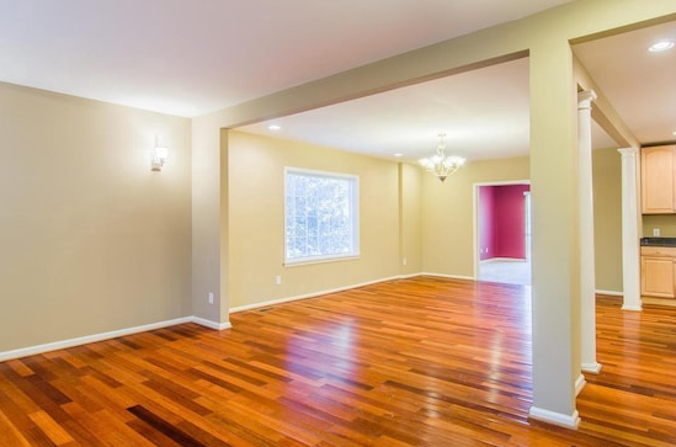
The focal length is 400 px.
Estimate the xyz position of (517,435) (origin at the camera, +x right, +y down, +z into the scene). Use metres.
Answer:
(1.06, 1.25, 2.36)

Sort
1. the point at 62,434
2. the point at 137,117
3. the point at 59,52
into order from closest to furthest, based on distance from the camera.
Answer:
the point at 62,434 < the point at 59,52 < the point at 137,117

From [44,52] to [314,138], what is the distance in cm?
368

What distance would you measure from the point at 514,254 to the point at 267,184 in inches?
365

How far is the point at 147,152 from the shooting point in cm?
478

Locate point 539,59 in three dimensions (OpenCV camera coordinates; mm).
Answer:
(1280, -1037, 2510)

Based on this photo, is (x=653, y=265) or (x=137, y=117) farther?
(x=653, y=265)

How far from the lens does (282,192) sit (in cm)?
640

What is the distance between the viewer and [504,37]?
2.64 meters

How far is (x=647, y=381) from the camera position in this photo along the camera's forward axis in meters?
3.12

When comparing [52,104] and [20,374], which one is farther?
[52,104]

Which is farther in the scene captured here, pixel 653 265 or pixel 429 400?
pixel 653 265

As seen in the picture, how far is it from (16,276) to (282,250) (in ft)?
10.8

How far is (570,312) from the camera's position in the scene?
2413 mm

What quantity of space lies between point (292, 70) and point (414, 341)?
2948 mm

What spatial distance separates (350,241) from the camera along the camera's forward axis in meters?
7.78

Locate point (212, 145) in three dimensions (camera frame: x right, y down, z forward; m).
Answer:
(-1.53, -0.95, 4.96)

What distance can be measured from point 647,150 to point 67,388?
7.90 metres

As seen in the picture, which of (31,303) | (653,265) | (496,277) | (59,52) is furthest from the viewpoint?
(496,277)

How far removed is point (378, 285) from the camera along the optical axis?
8.01 meters

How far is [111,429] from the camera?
254 cm

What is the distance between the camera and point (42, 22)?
2703 mm

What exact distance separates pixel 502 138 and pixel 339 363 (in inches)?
174
